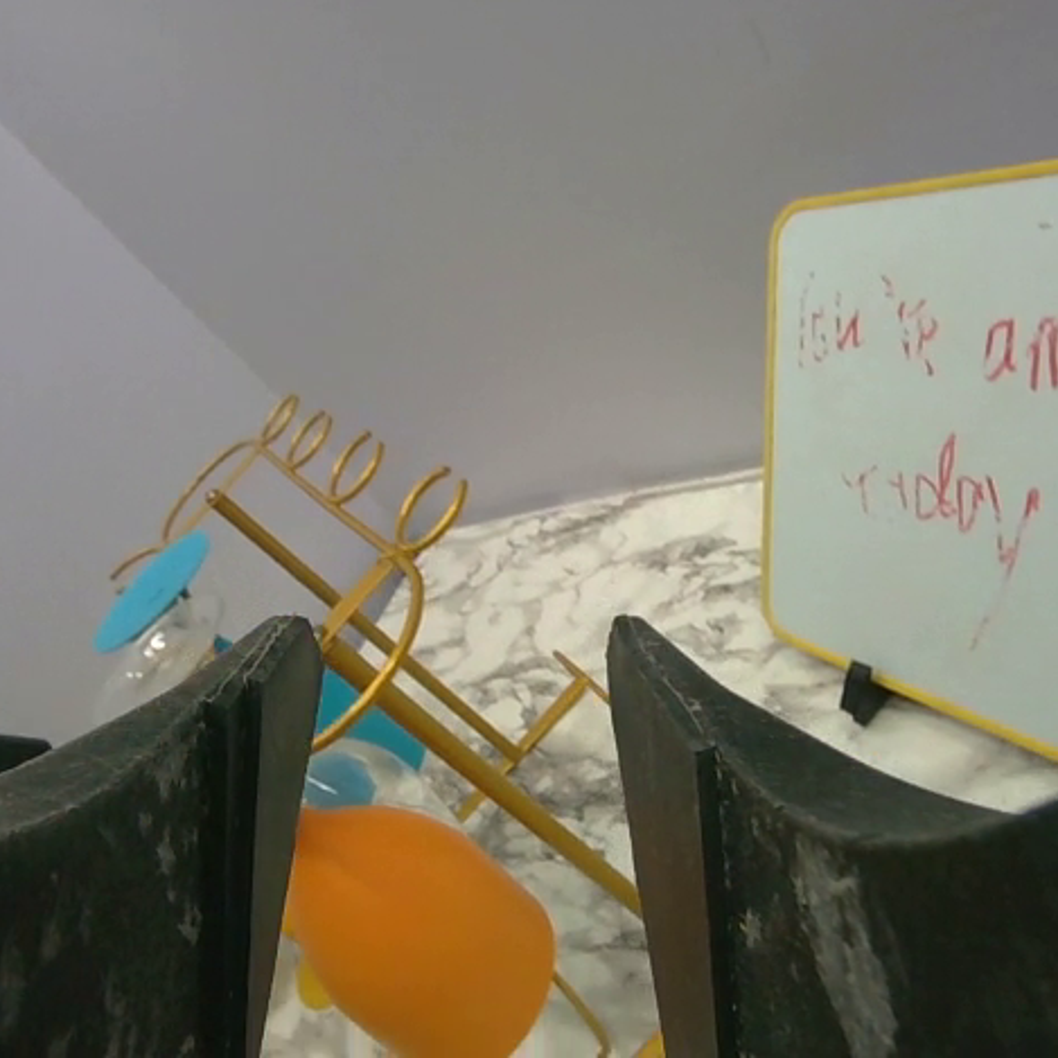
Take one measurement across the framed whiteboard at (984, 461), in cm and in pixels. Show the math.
Real span ≈ 27.8 cm
Edges: (984, 172), (984, 727)
Span in the image = 727 − 172 = 555 px
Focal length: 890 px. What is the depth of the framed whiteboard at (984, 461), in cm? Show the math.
Distance = focal length × real span ÷ span in the image = 890 × 27.8 ÷ 555 = 44.6 cm
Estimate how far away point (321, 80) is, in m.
0.649
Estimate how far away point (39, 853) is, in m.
0.060
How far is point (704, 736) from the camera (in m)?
0.089
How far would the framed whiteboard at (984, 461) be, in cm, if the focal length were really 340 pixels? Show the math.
Distance = focal length × real span ÷ span in the image = 340 × 27.8 ÷ 555 = 17.0 cm
